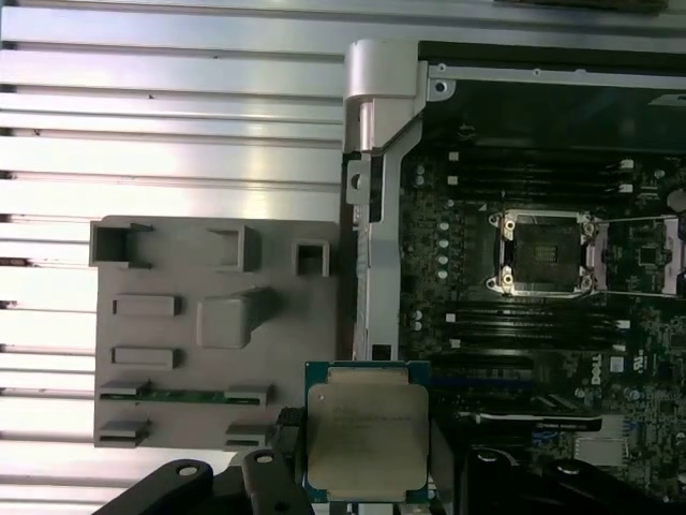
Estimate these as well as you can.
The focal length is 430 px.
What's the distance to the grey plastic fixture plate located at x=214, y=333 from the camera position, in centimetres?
24 centimetres

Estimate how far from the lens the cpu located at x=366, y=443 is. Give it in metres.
0.15 metres

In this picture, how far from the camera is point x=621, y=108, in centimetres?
28 centimetres

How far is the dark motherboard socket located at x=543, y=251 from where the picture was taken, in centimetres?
37 centimetres

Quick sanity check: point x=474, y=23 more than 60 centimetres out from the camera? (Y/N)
N

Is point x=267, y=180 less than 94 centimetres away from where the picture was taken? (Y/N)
Y

